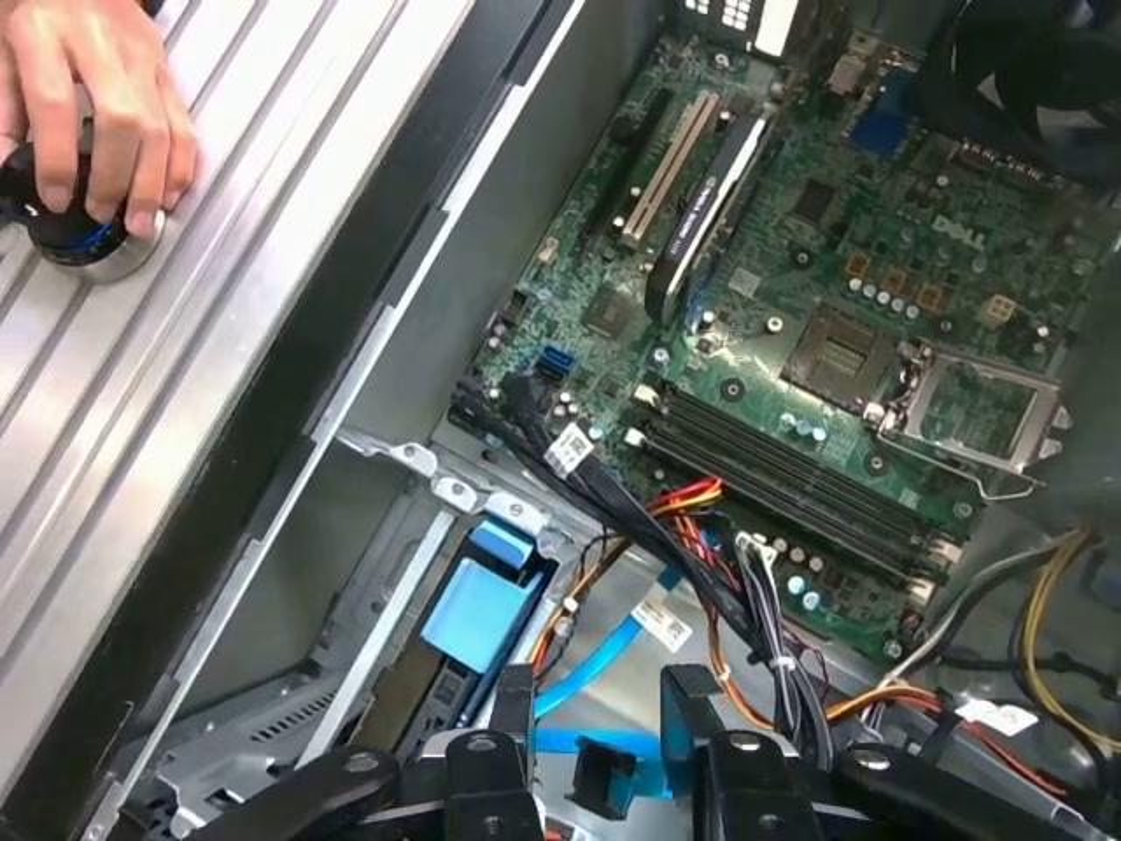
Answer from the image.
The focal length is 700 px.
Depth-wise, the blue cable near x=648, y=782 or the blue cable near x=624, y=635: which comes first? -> The blue cable near x=648, y=782
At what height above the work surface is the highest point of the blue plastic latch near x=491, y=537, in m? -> About 0.159 m
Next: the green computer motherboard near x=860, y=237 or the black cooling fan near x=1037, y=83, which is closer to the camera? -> The black cooling fan
